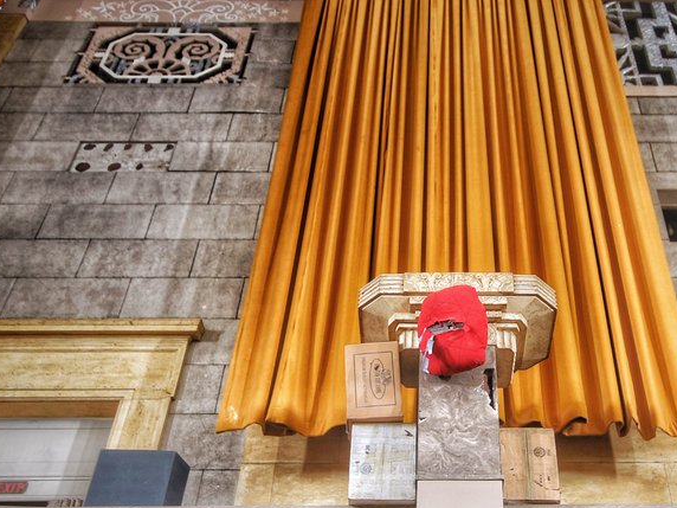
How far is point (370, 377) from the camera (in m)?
3.273
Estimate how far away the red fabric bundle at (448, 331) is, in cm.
284.0
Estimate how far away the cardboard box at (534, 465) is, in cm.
334.6
